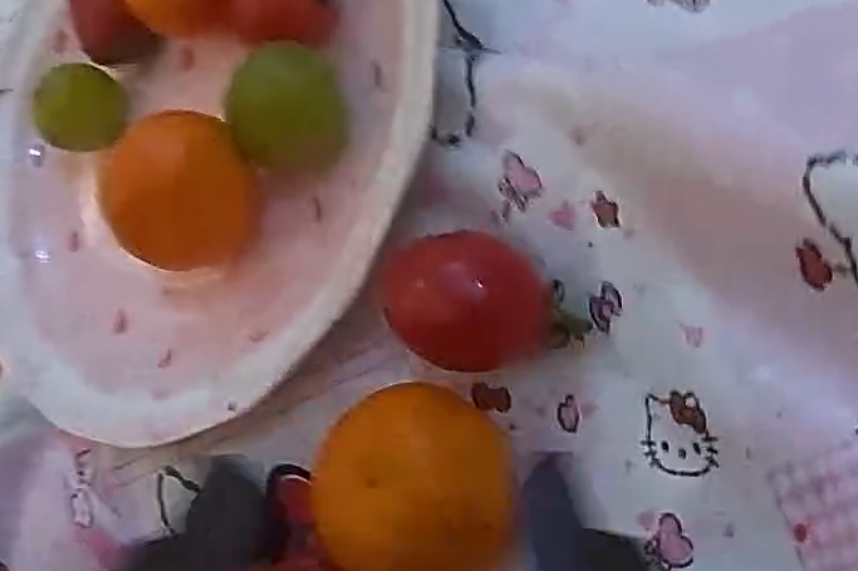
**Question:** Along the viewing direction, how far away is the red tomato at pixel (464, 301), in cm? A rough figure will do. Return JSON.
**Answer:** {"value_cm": 15}

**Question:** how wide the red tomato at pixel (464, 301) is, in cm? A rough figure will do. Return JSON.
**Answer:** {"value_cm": 3}

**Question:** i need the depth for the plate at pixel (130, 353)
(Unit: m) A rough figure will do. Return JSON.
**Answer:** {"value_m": 0.23}

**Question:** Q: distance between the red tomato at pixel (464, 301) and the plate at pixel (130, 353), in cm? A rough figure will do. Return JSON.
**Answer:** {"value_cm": 13}

